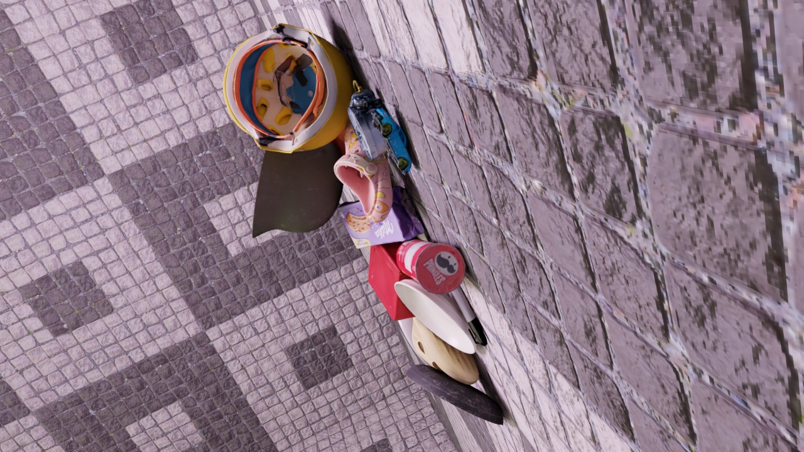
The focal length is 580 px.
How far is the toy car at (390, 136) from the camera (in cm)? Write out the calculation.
Edge pixels: (377, 107), (410, 170)
True span ~ 10.2 cm
Apparent span = sqrt((410 - 377)**2 + (170 - 107)**2) = 71 px
Distance = focal length * true span / apparent span = 580 * 10.2 / 71 = 83.3 cm
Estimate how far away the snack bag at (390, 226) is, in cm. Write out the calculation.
Edge pixels: (352, 241), (418, 220)
True span ~ 12.8 cm
Apparent span = sqrt((418 - 352)**2 + (241 - 220)**2) = 69 px
Distance = focal length * true span / apparent span = 580 * 12.8 / 69 = 107.6 cm
